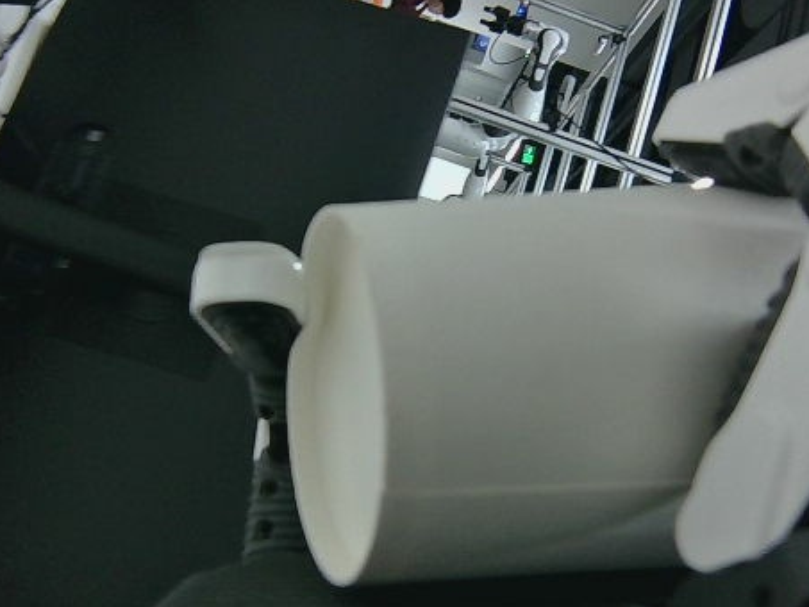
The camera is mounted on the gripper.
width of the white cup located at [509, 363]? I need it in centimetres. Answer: ~7.1 cm.
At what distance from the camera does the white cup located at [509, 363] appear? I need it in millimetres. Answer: ~110 mm.
